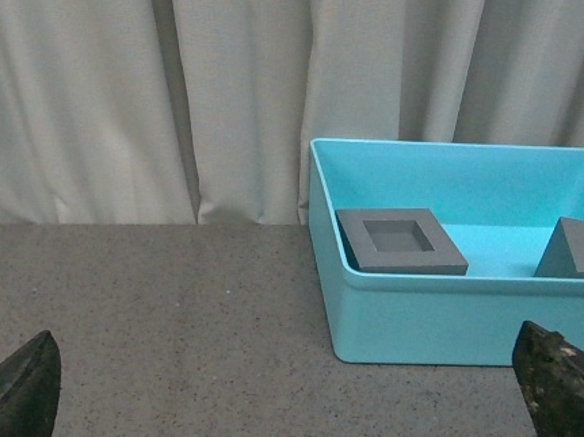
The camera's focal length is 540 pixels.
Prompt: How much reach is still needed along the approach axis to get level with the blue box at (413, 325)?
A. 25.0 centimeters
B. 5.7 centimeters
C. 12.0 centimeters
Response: A

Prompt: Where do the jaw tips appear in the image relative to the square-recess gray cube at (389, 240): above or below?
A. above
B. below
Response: B

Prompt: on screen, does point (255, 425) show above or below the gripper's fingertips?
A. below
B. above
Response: A

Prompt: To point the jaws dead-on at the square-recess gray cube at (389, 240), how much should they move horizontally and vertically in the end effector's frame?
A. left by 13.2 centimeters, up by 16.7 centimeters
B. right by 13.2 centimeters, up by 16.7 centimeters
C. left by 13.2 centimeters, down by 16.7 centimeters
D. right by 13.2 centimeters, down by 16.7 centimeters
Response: D

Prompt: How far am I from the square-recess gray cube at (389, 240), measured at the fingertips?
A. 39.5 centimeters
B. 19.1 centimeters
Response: A

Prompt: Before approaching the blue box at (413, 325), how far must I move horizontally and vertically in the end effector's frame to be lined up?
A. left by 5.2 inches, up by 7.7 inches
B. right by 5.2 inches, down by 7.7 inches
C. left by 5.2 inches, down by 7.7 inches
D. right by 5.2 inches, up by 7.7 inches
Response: B

